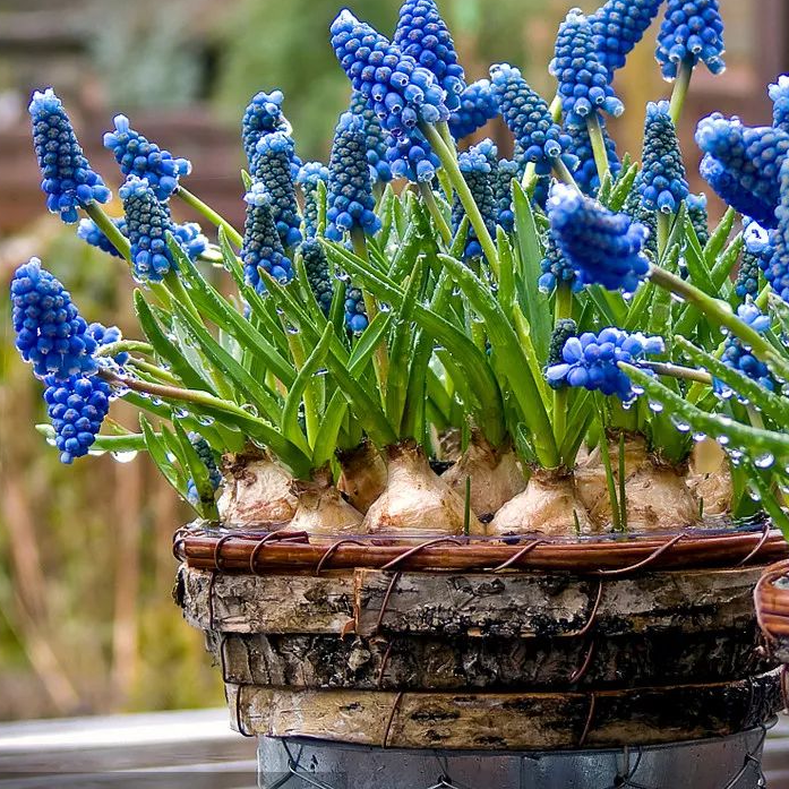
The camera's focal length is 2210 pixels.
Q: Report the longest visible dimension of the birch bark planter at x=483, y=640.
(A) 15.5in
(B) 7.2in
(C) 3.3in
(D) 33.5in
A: (B) 7.2in
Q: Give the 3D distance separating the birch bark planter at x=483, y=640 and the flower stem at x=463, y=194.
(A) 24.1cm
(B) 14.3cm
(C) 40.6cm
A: (B) 14.3cm
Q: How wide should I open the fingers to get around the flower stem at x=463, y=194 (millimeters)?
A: 4mm
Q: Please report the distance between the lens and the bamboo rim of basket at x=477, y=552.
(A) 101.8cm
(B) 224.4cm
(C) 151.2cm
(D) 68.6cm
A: (D) 68.6cm
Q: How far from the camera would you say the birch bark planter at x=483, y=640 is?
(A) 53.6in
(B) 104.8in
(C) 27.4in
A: (C) 27.4in
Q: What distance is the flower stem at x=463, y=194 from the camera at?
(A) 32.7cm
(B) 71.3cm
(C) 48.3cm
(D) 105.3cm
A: (B) 71.3cm
